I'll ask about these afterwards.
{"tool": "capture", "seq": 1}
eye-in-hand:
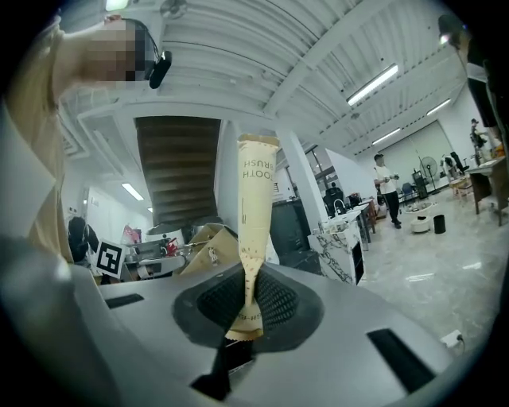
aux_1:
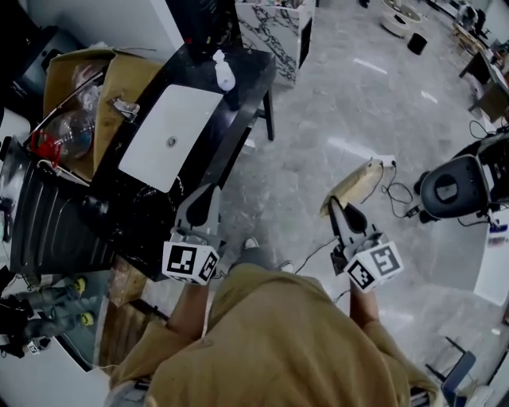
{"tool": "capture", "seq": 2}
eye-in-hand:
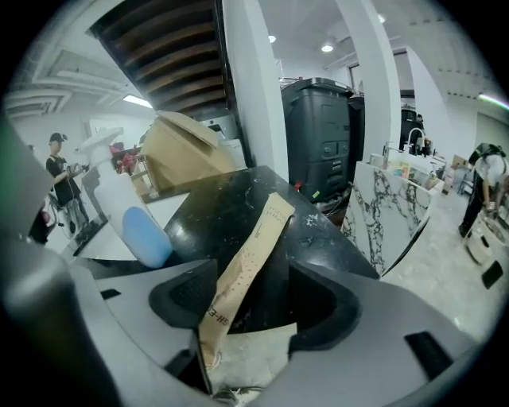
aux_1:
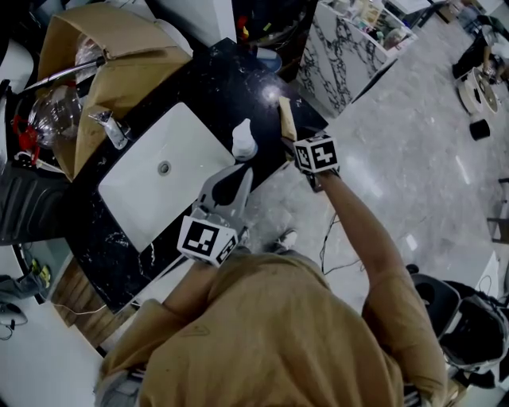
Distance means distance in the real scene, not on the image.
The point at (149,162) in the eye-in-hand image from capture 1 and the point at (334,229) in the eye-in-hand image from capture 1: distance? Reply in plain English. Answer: Straight-line distance, the point at (149,162) in the eye-in-hand image from capture 1 to the point at (334,229) in the eye-in-hand image from capture 1: 10 feet.
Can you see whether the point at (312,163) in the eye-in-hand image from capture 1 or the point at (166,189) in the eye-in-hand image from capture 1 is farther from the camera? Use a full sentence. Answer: Comparing how far the point at (312,163) in the eye-in-hand image from capture 1 and the point at (166,189) in the eye-in-hand image from capture 1 are from the camera, the farther is the point at (312,163) in the eye-in-hand image from capture 1.
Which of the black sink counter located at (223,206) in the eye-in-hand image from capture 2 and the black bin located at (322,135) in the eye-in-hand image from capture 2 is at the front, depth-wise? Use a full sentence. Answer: Depth-wise, of the black sink counter located at (223,206) in the eye-in-hand image from capture 2 and the black bin located at (322,135) in the eye-in-hand image from capture 2, the nearer is the black sink counter.
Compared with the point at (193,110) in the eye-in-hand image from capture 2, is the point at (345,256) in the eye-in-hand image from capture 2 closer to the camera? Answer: Yes.
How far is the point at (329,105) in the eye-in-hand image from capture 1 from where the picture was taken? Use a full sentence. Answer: The depth of the point at (329,105) in the eye-in-hand image from capture 1 is 6 feet.
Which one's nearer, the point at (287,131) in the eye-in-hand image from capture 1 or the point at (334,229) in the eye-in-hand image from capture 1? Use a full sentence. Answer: Between the point at (287,131) in the eye-in-hand image from capture 1 and the point at (334,229) in the eye-in-hand image from capture 1, the lens is nearest to the point at (334,229) in the eye-in-hand image from capture 1.
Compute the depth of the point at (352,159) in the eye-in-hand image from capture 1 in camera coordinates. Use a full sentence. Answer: The distance from the camera to the point at (352,159) in the eye-in-hand image from capture 1 comes out to 15 feet.
